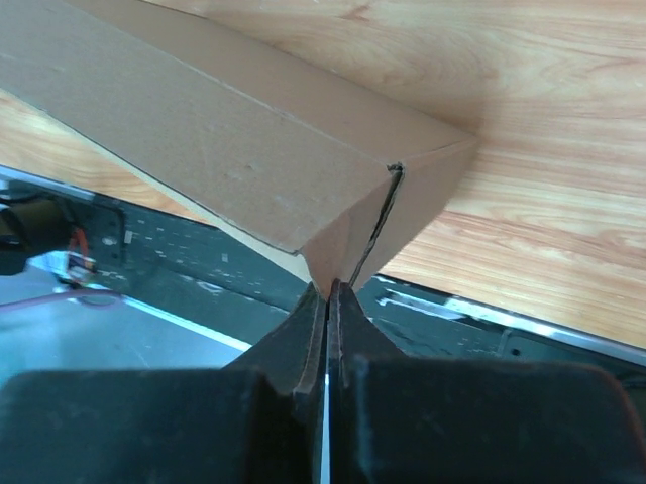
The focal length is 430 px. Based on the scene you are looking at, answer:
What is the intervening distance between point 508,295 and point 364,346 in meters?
0.286

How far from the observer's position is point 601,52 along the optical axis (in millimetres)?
269

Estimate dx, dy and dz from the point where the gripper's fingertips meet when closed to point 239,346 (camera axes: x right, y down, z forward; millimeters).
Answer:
(-85, 96, 321)

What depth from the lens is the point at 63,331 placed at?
60.8cm

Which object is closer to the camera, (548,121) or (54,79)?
(54,79)

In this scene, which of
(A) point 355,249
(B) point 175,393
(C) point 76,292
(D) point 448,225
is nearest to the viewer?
(B) point 175,393

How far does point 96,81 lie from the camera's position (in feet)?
0.600

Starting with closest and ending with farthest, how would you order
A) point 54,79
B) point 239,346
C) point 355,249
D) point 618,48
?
point 355,249
point 54,79
point 618,48
point 239,346

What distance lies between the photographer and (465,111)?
31.3cm

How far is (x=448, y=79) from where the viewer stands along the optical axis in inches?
12.25

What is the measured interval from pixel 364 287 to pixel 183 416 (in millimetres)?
361

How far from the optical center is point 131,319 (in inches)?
21.03

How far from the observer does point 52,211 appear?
19.58 inches

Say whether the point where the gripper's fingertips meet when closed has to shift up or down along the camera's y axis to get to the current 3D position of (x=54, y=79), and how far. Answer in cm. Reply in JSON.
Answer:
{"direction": "up", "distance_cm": 8.6}

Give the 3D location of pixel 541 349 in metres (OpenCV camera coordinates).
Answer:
(0.169, 0.083, 0.331)

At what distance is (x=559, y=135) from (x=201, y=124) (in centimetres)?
24.4

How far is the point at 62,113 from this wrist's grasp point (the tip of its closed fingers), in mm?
118

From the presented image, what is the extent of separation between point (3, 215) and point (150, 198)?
0.153 m

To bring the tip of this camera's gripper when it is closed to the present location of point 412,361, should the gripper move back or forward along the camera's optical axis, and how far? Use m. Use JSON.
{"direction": "back", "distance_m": 0.115}

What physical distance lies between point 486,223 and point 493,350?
0.351ft

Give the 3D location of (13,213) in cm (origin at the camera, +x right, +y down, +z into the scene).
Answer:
(-33.2, -3.1, 46.3)

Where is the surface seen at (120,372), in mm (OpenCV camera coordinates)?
(-16, 10, 35)

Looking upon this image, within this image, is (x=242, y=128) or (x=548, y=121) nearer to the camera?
(x=242, y=128)

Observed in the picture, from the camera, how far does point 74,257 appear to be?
54.9cm

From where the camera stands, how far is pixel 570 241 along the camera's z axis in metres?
0.308

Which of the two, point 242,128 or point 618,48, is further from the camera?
point 618,48

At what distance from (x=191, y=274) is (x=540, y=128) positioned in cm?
36.0
